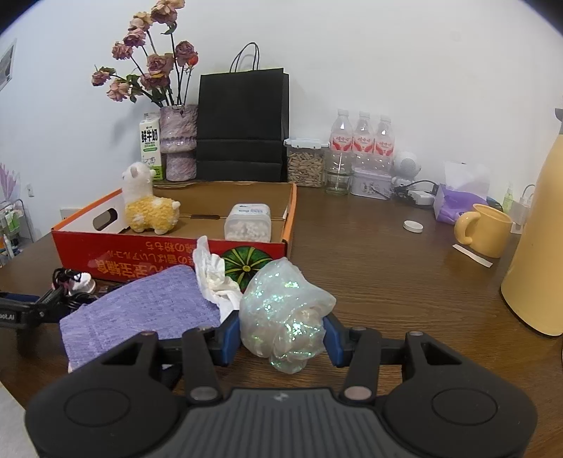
Who's closer to the camera, the point at x=106, y=212 or the point at x=426, y=86?
[A] the point at x=426, y=86
[B] the point at x=106, y=212
[B] the point at x=106, y=212
What's the distance from my viewpoint to the point at x=283, y=78?
[A] 102.1 cm
[B] 55.7 cm
[B] 55.7 cm
Estimate the extra distance from the camera to the point at x=218, y=211 compared with the point at x=480, y=289.
[A] 17.2 cm
[B] 25.5 cm
[A] 17.2 cm
What is the distance between the camera and the point at x=101, y=292?
[A] 39.8 cm
[B] 26.3 cm
[C] 17.4 cm
[D] 60.1 cm
[B] 26.3 cm
How far from the camera would you say the point at x=166, y=277 is?
[A] 69.7 cm
[B] 120.9 cm
[C] 40.1 cm
[D] 23.1 cm
[D] 23.1 cm
